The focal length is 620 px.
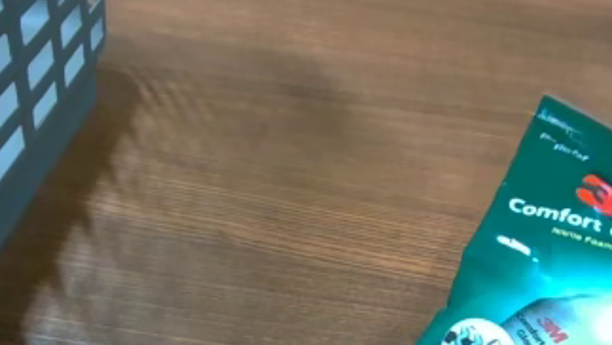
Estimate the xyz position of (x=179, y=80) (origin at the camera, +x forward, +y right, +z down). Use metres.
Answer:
(0.416, -0.084, -0.061)

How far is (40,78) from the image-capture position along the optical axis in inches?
11.45

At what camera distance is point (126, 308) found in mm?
279

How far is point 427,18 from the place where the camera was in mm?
504

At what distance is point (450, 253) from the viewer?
31.3cm

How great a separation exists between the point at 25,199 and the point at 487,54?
336mm

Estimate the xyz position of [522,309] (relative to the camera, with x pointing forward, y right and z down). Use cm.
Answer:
(25.9, 9.4, 6.0)

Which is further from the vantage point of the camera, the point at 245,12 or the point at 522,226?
the point at 245,12

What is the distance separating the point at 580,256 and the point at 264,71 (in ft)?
0.798

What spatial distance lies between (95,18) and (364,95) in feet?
0.567

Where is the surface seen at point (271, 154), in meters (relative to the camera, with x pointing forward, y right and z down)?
(0.364, -0.019, -0.010)

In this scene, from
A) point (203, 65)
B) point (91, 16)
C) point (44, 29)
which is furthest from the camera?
point (203, 65)

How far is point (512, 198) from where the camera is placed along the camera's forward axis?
12.45 inches

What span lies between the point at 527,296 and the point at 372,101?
7.32 inches

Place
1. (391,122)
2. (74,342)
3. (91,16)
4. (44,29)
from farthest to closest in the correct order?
1. (391,122)
2. (91,16)
3. (44,29)
4. (74,342)

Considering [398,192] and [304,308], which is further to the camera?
[398,192]

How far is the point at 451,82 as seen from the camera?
434 millimetres

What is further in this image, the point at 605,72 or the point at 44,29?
the point at 605,72

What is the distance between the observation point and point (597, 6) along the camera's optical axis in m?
0.543

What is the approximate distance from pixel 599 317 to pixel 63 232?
25.5cm

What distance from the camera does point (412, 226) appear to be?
0.326 metres

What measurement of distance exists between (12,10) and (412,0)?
35.3 centimetres

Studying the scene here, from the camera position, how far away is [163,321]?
0.901 ft
